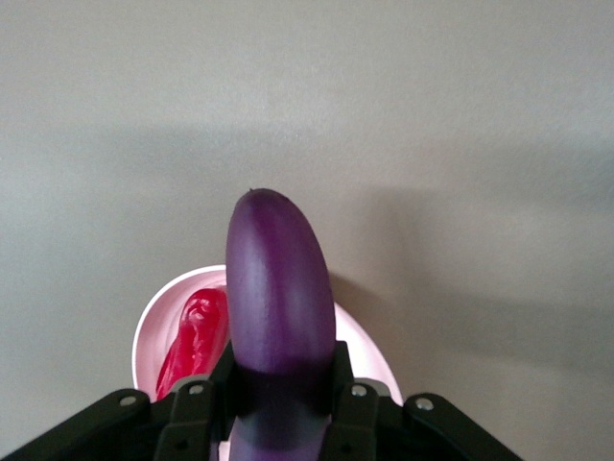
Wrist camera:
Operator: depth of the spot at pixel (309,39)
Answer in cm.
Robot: About 20.5cm
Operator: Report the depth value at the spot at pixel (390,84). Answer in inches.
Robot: About 7.8in
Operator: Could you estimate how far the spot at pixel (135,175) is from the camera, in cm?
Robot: About 26.3cm
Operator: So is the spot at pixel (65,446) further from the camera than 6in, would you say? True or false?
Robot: False
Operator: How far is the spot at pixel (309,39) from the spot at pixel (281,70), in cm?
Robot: About 2.3cm
